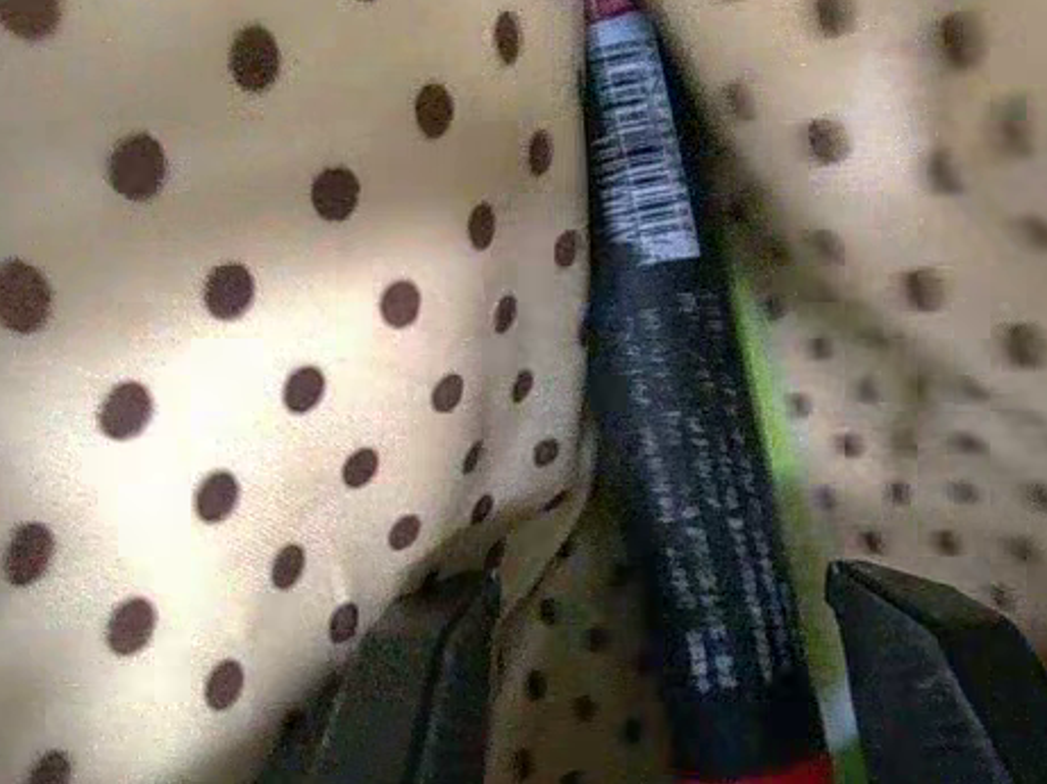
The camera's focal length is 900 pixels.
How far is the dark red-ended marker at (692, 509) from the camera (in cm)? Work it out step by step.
Real span: about 2.0 cm
Edges: (622, 525), (773, 492)
Span in the image = sqrt((773 - 622)^2 + (525 - 492)^2) = 155 px
Distance = focal length * real span / span in the image = 900 * 2.0 / 155 = 11.6 cm
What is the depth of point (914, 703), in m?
0.083
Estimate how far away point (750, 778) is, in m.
0.111
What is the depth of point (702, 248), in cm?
10.8
